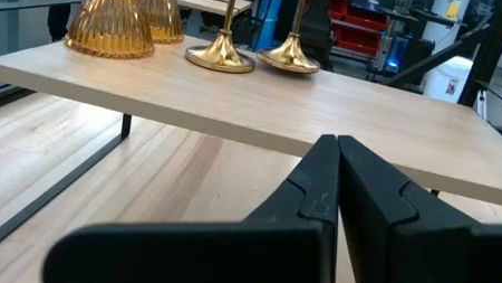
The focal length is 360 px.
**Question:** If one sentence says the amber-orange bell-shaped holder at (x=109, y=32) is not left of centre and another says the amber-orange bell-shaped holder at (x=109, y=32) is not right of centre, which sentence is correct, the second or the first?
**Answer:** the second

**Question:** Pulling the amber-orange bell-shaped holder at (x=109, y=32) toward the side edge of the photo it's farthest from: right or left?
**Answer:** right

